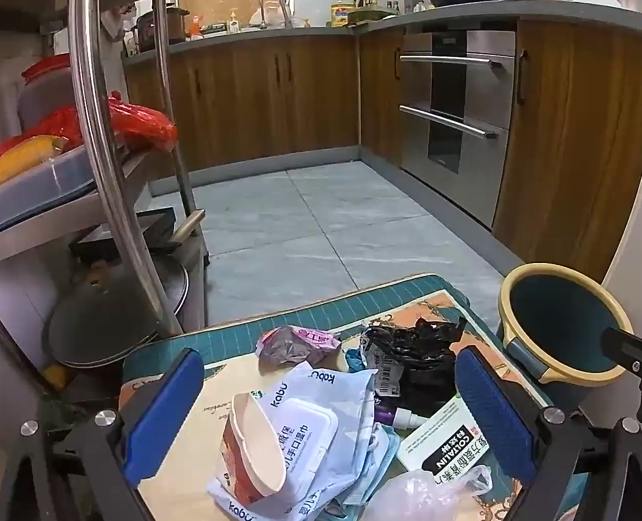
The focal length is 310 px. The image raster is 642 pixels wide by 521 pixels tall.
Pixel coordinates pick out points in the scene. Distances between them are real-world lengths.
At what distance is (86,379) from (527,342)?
0.718m

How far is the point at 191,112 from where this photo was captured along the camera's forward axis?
135.7cm

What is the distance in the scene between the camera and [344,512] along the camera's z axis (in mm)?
213

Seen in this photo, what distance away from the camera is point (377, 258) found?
96.0 centimetres

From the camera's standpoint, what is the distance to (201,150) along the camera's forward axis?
1.484 m

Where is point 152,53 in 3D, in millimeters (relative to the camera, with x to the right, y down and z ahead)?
(-822, -1006, 1113)

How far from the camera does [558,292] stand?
45.6 centimetres

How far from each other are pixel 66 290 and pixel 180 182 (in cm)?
44.1

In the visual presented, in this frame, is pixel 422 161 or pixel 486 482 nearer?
pixel 486 482

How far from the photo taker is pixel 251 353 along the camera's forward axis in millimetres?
394

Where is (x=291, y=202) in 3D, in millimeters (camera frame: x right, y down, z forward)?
(-125, -251, 1334)

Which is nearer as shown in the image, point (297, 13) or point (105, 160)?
point (105, 160)

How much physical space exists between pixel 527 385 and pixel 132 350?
54.9cm

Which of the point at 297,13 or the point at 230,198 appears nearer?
the point at 230,198

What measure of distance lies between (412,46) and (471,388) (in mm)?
1258

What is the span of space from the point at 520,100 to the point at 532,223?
324 millimetres

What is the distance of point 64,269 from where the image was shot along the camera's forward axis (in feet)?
2.043

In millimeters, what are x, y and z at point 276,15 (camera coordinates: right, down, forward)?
(-292, -1570, 1543)

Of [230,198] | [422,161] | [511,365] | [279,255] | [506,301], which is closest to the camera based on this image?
[511,365]

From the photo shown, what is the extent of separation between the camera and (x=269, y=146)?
1.585 metres

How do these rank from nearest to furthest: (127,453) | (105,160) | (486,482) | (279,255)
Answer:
(127,453) → (486,482) → (105,160) → (279,255)

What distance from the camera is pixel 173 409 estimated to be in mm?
81

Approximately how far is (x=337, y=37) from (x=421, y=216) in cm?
104.6
